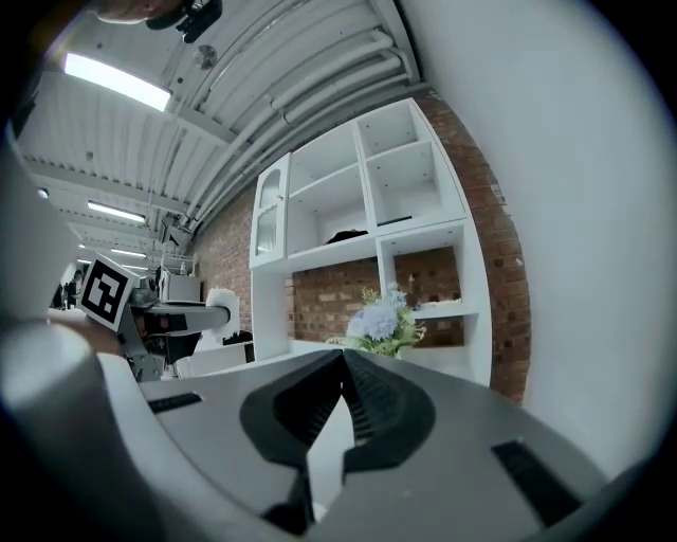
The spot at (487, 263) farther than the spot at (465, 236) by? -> 159 millimetres
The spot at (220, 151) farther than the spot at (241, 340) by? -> 299 millimetres
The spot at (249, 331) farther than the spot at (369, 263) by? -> 452 millimetres
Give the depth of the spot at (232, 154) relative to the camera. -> 1195 millimetres
